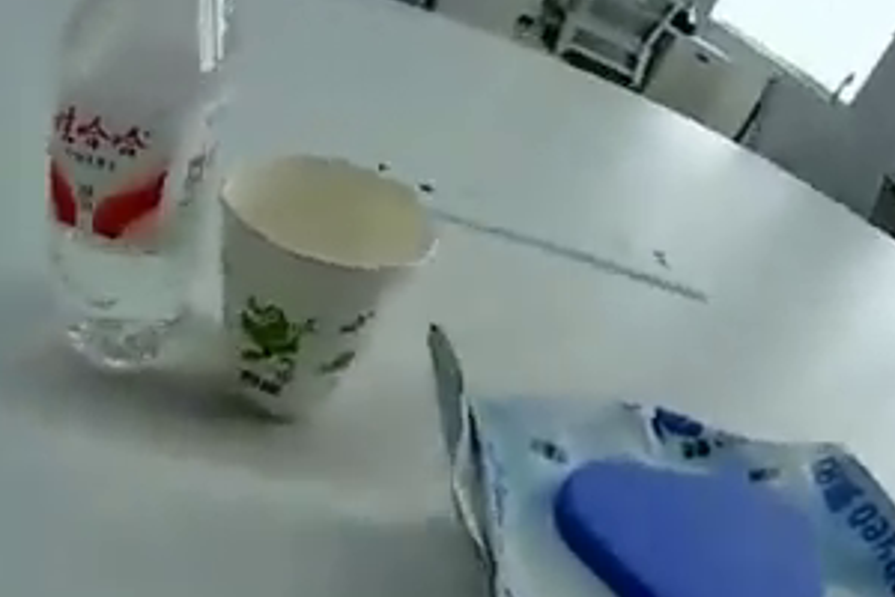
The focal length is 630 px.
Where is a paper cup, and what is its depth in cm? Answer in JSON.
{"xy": [299, 279], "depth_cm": 18.3}
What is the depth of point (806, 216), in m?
0.898
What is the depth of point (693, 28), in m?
3.017
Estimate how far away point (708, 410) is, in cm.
36.3
